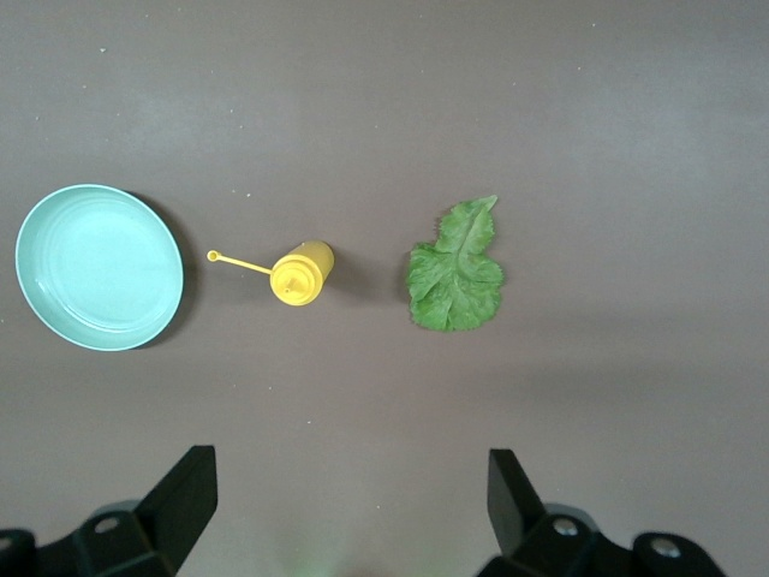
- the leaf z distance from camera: 0.551 metres
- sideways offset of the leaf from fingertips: right by 0.094 metres
